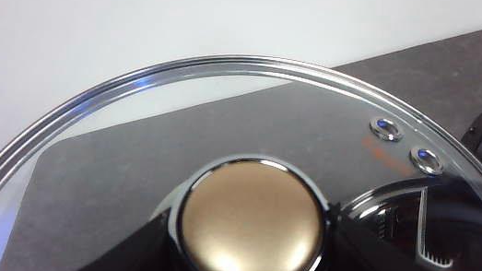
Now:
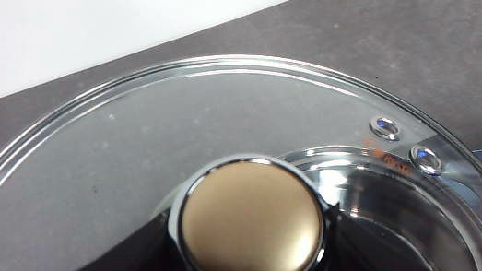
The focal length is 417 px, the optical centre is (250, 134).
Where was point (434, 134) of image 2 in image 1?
moved
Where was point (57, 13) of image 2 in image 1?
[203, 46]
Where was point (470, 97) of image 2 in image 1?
out of view
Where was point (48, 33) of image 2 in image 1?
hidden
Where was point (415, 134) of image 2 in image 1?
moved
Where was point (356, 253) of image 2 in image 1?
on the gripper
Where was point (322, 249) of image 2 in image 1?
moved
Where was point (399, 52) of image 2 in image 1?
out of view
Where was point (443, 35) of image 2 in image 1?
out of view
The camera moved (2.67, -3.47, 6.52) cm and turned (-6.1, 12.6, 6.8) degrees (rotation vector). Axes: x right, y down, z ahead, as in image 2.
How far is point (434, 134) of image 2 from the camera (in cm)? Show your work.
Same point in image 1: it moved, so can't triangulate
Depth ≈ 18.1 cm
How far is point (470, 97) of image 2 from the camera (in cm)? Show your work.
Same point in image 1: out of view, so can't triangulate
Depth ≈ 64.7 cm
